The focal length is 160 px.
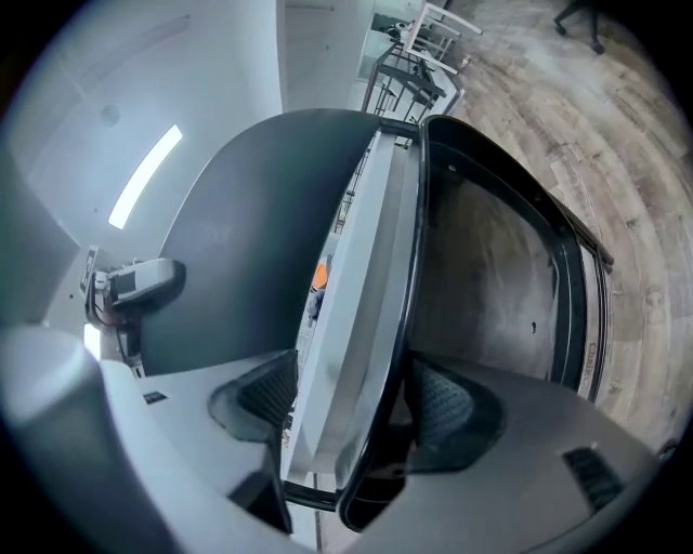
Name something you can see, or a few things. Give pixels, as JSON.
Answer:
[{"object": "dark backrest", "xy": [250, 238]}]

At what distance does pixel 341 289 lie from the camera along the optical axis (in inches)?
5.80

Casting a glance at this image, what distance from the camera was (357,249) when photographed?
156mm

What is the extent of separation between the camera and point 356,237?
0.16 metres

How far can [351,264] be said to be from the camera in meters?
0.15
